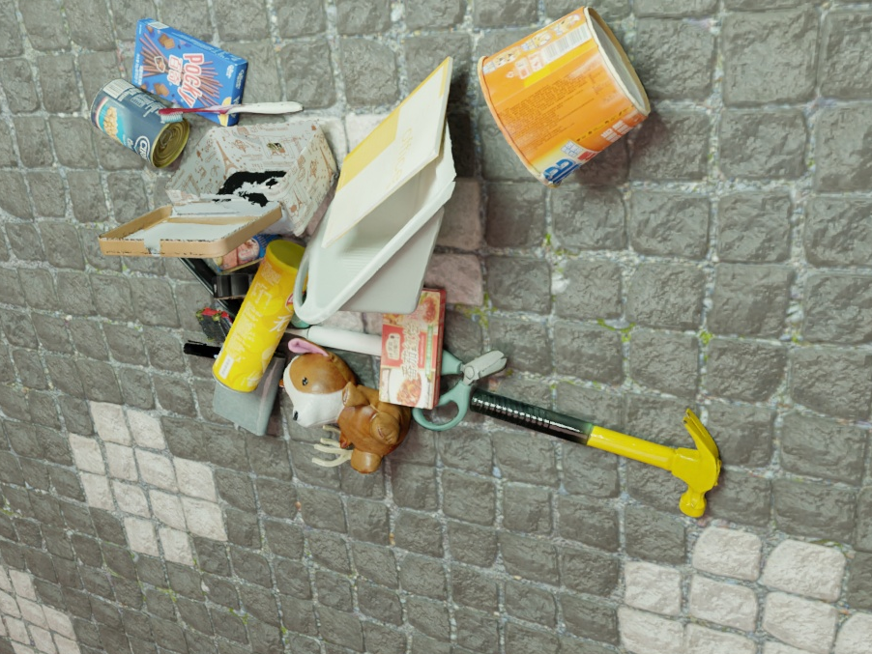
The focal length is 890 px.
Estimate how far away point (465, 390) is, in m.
1.115
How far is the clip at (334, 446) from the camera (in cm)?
129.0
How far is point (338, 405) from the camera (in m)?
1.141
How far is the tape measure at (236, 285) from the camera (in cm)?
122.4
